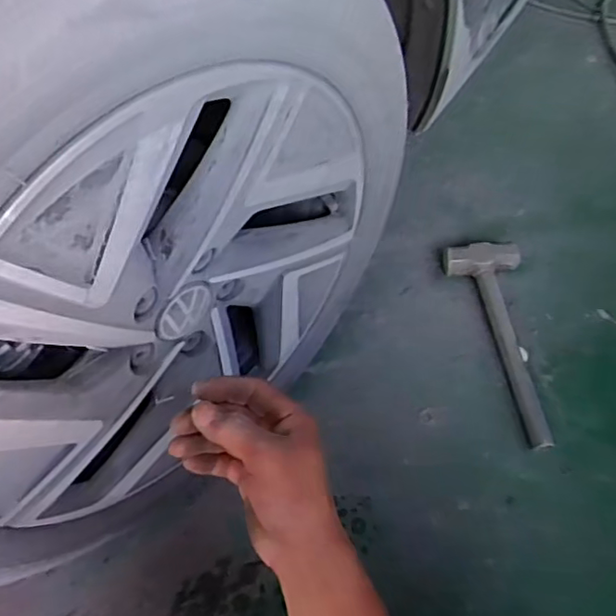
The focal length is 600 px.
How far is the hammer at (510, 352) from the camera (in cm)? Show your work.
Opposite edges: (497, 243), (532, 448)
Actual span across the line of sight ~ 29.5 cm
Span in the image = sqrt((532 - 497)**2 + (448 - 243)**2) = 208 px
Depth = focal length * actual span / span in the image = 600 * 29.5 / 208 = 85.1 cm
